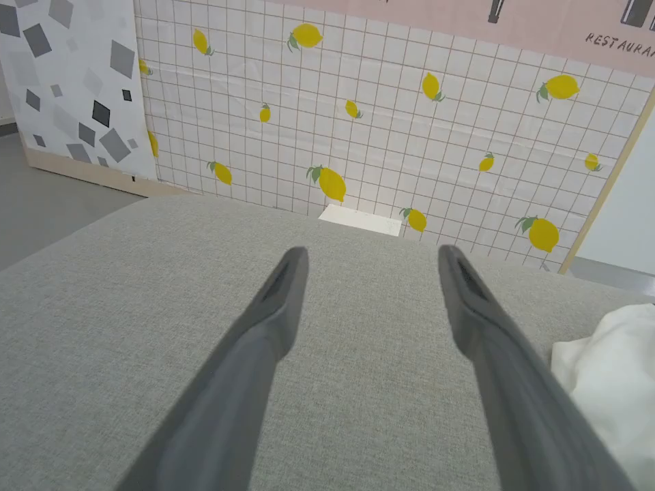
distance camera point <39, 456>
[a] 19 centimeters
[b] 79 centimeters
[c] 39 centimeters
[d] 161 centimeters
[a] 19 centimeters
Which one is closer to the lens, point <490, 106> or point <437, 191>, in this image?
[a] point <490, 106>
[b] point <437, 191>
[a] point <490, 106>
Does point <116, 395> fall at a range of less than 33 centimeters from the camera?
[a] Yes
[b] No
[a] Yes
